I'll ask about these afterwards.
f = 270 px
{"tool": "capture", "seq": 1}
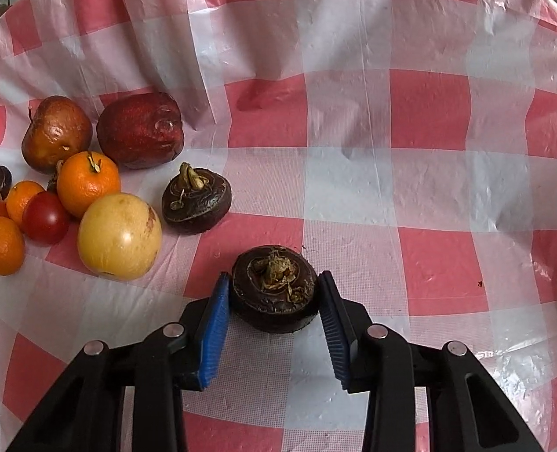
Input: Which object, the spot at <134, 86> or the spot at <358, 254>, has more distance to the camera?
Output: the spot at <134, 86>
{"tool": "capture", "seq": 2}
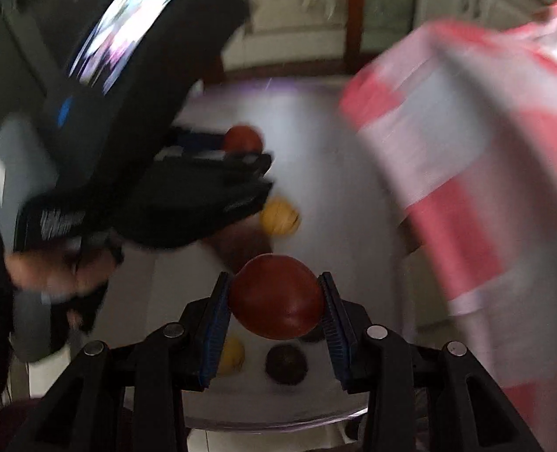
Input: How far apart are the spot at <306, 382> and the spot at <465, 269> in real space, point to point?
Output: 0.186 metres
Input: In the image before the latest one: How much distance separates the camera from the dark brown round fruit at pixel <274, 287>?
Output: 0.104 metres
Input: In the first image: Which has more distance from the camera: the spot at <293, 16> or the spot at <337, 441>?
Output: the spot at <293, 16>
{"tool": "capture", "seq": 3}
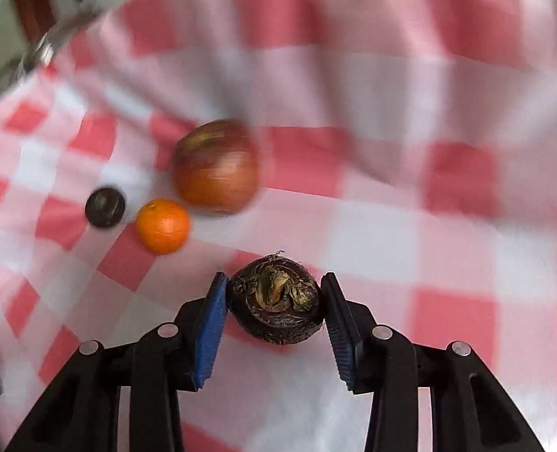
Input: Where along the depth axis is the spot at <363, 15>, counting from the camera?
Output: 0.095 metres
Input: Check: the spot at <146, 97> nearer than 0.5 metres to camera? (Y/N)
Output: Y
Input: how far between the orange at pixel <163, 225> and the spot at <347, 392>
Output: 0.143 metres
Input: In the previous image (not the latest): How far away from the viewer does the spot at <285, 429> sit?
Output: 0.122 metres
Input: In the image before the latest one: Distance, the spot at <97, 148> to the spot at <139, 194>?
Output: 0.024 metres
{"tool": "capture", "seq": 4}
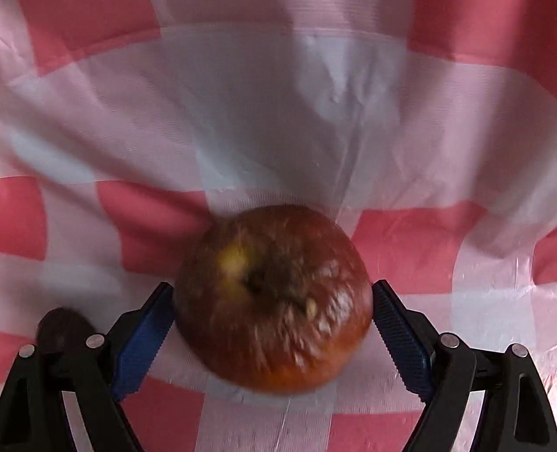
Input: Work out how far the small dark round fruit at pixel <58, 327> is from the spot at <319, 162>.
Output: 0.138 metres
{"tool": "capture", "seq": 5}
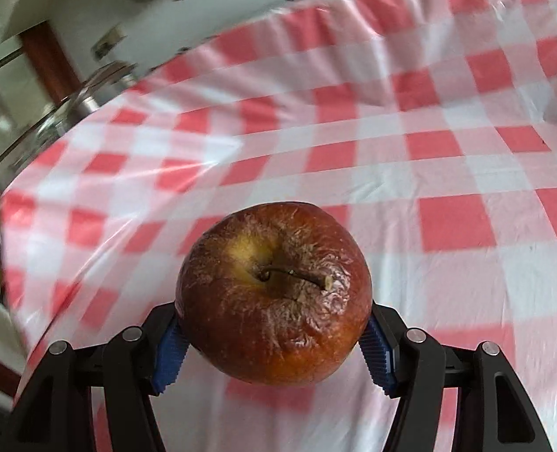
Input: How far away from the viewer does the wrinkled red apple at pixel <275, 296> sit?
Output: 0.076 metres
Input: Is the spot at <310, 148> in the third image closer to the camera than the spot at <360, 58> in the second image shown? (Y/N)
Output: Y
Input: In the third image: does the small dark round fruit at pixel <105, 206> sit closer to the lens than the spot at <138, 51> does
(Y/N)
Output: N
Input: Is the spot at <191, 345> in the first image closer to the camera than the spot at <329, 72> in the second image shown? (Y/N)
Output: Y
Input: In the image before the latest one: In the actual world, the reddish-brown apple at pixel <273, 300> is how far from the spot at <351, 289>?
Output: 0.024 metres
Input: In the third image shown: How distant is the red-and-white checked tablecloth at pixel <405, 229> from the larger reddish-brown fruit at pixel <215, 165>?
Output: 0.127 metres
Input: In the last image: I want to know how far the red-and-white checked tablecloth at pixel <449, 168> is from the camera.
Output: 0.204 metres
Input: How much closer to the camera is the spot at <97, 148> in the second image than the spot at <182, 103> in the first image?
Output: 0.107 metres
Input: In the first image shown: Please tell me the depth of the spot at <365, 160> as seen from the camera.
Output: 0.168 metres
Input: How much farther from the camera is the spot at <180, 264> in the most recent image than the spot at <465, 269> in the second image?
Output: 0.138 metres
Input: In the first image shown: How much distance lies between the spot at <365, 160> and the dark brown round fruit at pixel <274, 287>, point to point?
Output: 0.110 metres
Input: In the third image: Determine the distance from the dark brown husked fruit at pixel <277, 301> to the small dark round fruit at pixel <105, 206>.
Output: 0.191 metres
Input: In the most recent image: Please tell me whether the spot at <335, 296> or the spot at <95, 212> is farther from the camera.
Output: the spot at <95, 212>
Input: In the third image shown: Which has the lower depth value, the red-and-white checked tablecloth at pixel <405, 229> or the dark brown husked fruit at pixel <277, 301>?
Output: the dark brown husked fruit
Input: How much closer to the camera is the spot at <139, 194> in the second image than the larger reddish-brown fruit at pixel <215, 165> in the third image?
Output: 0.078 metres
